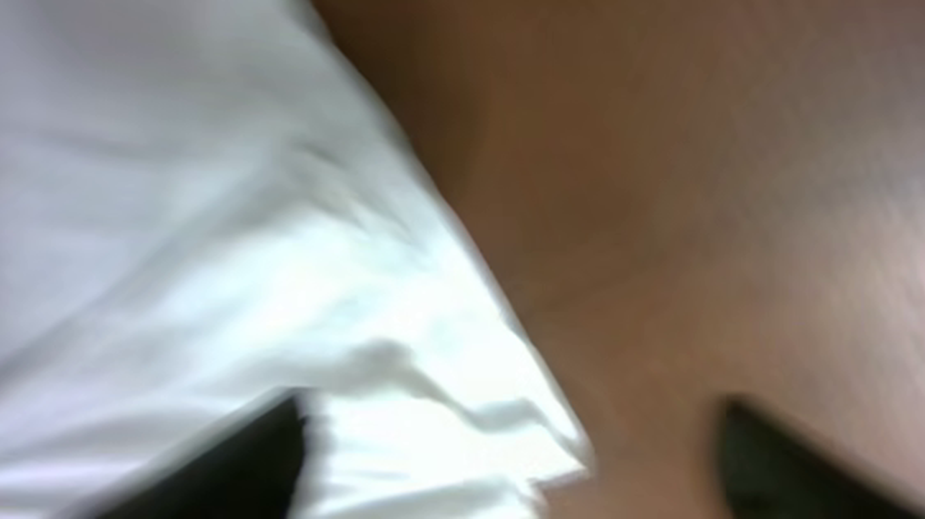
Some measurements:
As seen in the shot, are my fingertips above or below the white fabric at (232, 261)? Below.
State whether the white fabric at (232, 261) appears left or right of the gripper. Left.
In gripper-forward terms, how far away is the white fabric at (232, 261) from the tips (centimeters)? 11.2 cm.
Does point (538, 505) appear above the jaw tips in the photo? No.
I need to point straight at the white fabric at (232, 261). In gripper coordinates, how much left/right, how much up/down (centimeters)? 11.1 cm to the left, 3.1 cm down.
